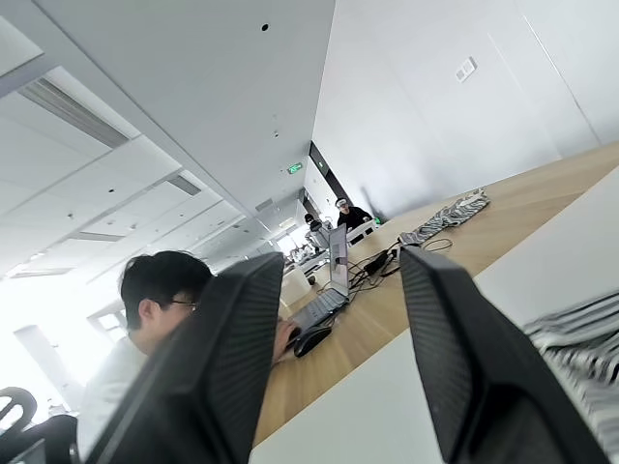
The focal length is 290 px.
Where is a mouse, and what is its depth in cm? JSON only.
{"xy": [314, 335], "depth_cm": 79.6}
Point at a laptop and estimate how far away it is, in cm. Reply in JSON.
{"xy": [332, 300], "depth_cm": 97.7}
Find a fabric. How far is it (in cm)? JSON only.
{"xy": [455, 215], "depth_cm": 100.7}
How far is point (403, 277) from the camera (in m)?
0.095
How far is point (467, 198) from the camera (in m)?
1.036
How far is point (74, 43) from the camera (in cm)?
128.3
